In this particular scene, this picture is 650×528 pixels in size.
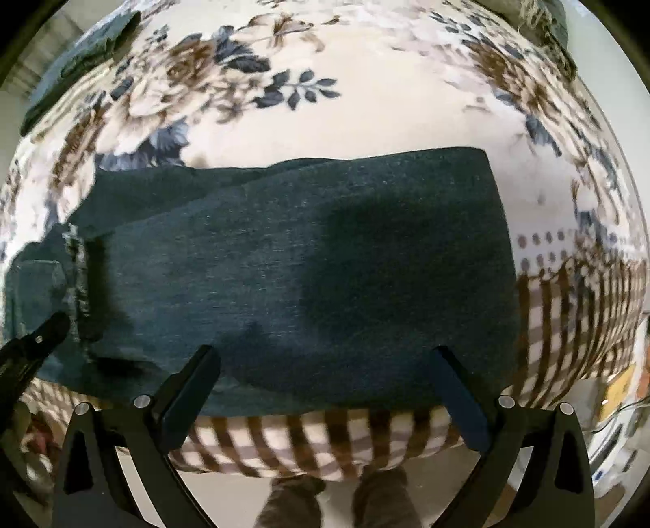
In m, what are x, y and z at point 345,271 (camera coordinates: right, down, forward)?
(0.013, -0.002, 0.143)

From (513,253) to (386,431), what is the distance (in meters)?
0.178

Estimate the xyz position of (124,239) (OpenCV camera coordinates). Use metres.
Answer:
(-0.166, -0.029, 0.156)

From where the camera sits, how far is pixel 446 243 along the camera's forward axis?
0.137 metres

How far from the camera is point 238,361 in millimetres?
147

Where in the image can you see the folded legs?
[305,276]

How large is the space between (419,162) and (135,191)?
22.6cm

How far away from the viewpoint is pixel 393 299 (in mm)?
140

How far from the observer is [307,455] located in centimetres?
16.3

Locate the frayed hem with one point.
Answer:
(77, 280)

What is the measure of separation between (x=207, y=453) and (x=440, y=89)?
1.402 feet

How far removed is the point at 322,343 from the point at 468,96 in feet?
0.905

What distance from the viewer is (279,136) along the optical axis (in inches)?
6.99

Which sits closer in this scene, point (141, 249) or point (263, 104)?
point (141, 249)

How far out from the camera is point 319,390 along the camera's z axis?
0.476 ft

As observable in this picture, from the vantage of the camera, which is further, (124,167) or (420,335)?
(124,167)

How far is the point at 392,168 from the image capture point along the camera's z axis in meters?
0.140

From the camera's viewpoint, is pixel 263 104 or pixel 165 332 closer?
pixel 165 332

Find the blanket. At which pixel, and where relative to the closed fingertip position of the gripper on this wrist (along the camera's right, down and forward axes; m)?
(366,114), offset (0.036, -0.173, 0.047)

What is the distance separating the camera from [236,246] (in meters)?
0.149
